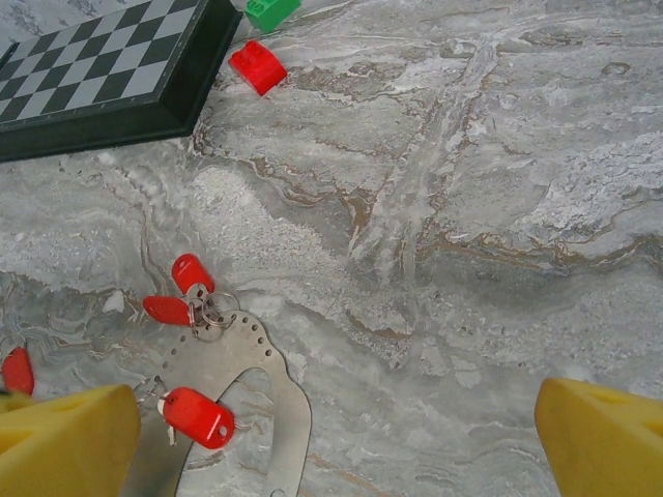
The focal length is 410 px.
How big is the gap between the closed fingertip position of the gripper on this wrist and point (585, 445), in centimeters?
5.0

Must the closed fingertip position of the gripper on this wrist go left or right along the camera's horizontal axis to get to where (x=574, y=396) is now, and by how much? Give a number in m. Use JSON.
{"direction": "right", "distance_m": 0.047}

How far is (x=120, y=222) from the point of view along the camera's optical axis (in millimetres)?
350

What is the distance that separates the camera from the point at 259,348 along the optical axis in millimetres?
243

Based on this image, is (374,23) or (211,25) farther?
(211,25)

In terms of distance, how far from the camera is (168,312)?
0.870 ft

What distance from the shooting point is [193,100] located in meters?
0.381

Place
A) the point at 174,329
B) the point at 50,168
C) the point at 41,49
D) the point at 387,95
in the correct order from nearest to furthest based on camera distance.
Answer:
1. the point at 174,329
2. the point at 387,95
3. the point at 50,168
4. the point at 41,49

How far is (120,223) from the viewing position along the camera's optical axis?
349 mm

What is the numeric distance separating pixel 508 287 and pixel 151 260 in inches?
10.02

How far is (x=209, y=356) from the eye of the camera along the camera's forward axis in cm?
25.2

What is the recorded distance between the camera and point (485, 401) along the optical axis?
188mm

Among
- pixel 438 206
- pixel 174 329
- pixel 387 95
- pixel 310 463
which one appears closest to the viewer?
pixel 310 463

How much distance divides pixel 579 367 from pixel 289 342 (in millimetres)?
148

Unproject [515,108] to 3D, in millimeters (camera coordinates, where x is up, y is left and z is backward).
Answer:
(91, -118, -259)

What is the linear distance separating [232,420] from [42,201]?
340 mm

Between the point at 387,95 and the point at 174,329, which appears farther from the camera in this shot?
the point at 387,95

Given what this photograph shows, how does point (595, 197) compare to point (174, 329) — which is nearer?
point (595, 197)

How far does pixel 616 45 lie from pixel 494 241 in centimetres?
15.8

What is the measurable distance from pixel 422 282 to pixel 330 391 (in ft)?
0.255

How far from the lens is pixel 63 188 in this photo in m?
0.411

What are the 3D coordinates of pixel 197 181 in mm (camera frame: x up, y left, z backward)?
(56, 114, -339)

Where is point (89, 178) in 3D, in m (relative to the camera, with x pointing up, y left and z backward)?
(0.071, 0.244, -0.402)

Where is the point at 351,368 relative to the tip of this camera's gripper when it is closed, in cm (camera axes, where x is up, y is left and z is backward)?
(-2.9, -0.9, -12.4)

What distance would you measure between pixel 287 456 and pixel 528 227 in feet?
0.580

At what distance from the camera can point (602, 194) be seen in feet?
0.700

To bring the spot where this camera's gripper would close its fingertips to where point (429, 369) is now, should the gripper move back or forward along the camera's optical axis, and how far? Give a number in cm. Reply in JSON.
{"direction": "forward", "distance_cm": 11.0}
